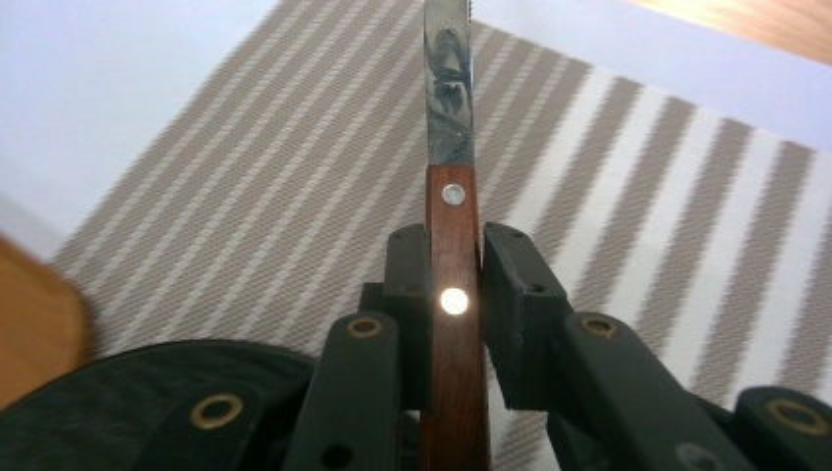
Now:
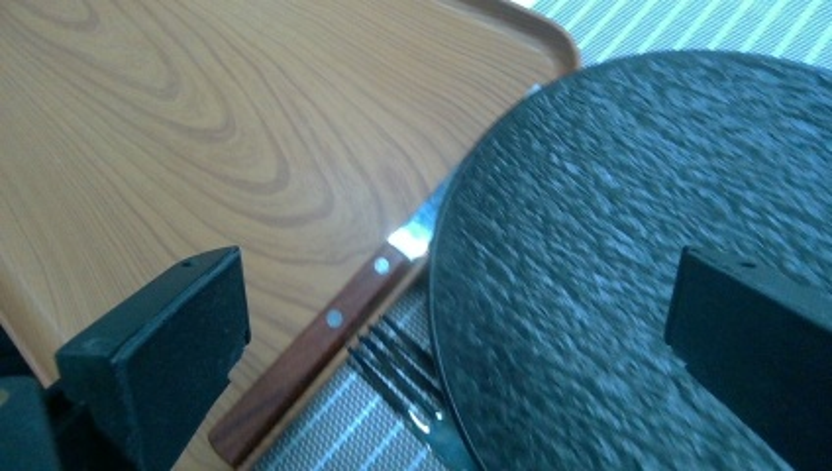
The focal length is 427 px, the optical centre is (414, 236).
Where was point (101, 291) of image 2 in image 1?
out of view
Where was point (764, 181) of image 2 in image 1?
out of view
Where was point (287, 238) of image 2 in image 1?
out of view
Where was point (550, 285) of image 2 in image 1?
out of view
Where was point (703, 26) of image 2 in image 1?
[281, 239]
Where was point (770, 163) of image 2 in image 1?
out of view
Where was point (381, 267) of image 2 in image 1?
out of view
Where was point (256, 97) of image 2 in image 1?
out of view
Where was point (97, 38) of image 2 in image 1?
out of view
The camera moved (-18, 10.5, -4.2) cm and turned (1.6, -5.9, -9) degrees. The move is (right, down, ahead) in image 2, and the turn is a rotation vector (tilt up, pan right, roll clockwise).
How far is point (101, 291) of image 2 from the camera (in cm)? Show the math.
Match in image 1: out of view, so can't triangulate
Estimated depth ≈ 18.9 cm
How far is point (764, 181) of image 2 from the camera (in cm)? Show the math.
Match in image 1: out of view, so can't triangulate
Estimated depth ≈ 16.2 cm
